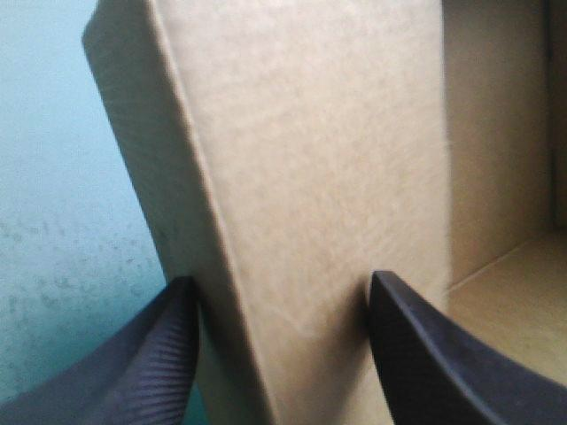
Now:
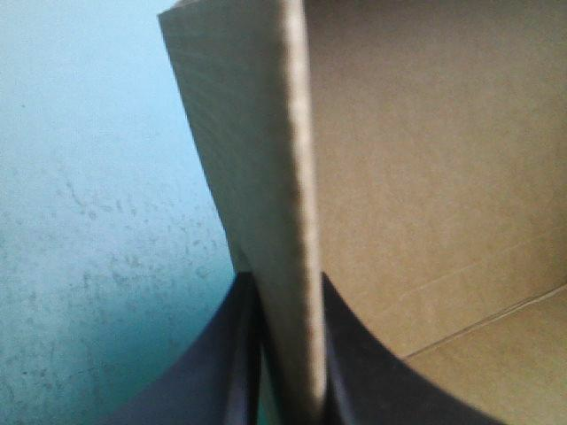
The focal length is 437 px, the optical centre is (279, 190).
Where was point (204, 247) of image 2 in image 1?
[138, 265]
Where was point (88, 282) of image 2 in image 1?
[14, 306]
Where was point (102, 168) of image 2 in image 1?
[27, 190]
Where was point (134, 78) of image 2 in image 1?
[60, 98]
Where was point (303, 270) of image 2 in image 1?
moved
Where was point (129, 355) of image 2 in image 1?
hidden
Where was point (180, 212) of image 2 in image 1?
[111, 230]
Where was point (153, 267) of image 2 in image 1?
[84, 288]
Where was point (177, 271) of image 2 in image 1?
[110, 290]
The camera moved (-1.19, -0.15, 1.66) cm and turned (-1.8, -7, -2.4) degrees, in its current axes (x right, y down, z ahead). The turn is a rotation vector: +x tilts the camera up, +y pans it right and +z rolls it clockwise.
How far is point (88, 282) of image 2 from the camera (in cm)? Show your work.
In image 1: (14, 306)
Lens distortion: small
Without the rotation = (14, 306) rotated by (1.8, 7, 2.4) degrees = (80, 275)
Disparity in x = 80 - 88 = -8 px, too small to triangulate
Depth ≈ 31.0 cm
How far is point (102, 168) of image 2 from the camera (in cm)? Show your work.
In image 1: (27, 190)
Lens distortion: small
Without the rotation = (27, 190) rotated by (1.8, 7, 2.4) degrees = (94, 168)
Disparity in x = 94 - 102 = -8 px, too small to triangulate
Depth ≈ 35.2 cm
